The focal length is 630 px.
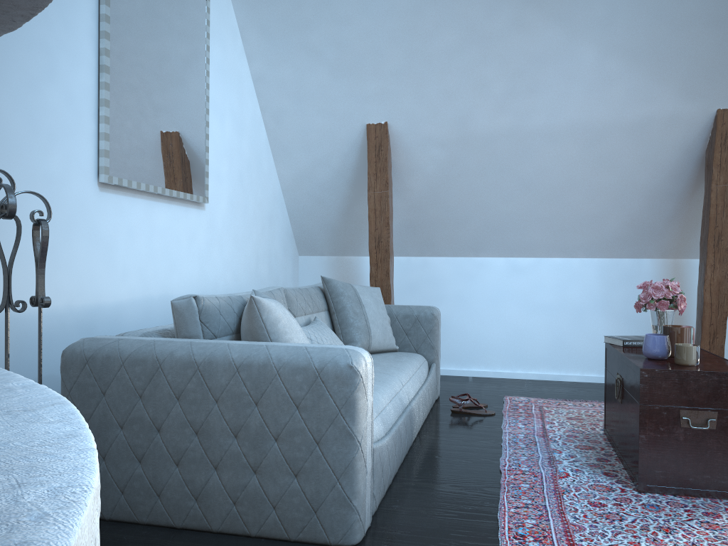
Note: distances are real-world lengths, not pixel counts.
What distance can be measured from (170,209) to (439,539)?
2.15m

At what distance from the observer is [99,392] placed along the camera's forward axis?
2135 mm

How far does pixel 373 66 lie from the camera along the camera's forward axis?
13.5 ft

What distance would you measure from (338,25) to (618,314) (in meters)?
2.92

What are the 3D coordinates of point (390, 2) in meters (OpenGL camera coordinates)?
(0.16, 1.64, -3.82)

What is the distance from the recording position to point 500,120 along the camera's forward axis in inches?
165

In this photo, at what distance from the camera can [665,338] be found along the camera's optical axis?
8.79ft

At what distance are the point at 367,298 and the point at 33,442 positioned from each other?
3.12 m

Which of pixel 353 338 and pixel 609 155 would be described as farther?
pixel 609 155

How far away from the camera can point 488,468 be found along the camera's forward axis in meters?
2.75

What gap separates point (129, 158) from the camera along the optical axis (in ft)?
9.46

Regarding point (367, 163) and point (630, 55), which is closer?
point (630, 55)

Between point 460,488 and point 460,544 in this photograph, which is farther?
point 460,488

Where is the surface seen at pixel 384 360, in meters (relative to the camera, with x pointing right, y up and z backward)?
(0.12, -0.50, -3.59)

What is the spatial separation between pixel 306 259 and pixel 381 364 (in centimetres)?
207

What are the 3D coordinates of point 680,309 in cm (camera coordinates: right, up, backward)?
(151, -18, -302)

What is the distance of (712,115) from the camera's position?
12.9ft

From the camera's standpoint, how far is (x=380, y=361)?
353 cm

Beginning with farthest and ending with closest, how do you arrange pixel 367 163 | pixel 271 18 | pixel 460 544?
pixel 367 163 > pixel 271 18 > pixel 460 544

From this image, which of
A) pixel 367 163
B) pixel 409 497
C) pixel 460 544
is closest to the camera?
pixel 460 544

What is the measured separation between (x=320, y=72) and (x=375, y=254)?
1301 mm

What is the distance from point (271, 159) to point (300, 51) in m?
0.88

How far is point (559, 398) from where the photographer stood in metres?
4.23
